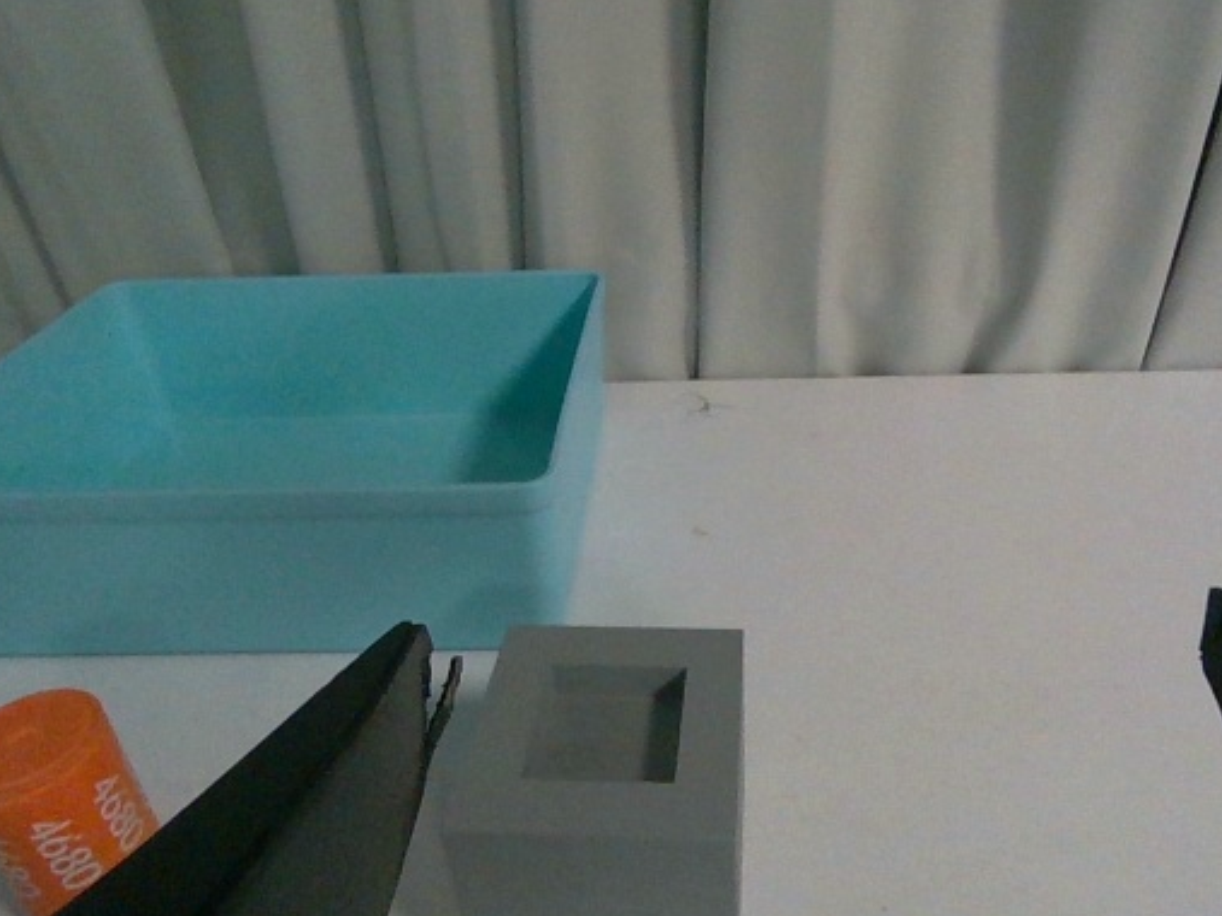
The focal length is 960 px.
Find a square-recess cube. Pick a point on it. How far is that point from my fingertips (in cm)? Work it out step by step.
Where the fingertips would meet: pixel (777, 630), depth ~ 10.0 cm
Square-recess cube: pixel (596, 799), depth ~ 29.5 cm
Ahead = object depth - fingertip depth = 29.5 - 10.0 = 19.5 cm
Right of the fingertips ~ -4.1 cm
Down from the fingertips ~ 9.6 cm
Straight-line distance = sqrt(ahead**2 + right**2 + down**2) = sqrt(19.5**2 + (-4.1)**2 + 9.6**2) = 22.1 cm
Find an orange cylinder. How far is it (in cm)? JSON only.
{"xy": [39, 777], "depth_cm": 30.7}
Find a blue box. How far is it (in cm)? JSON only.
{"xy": [215, 464], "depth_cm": 60.8}
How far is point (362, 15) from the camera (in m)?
0.554
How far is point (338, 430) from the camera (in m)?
0.641
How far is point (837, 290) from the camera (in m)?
0.659
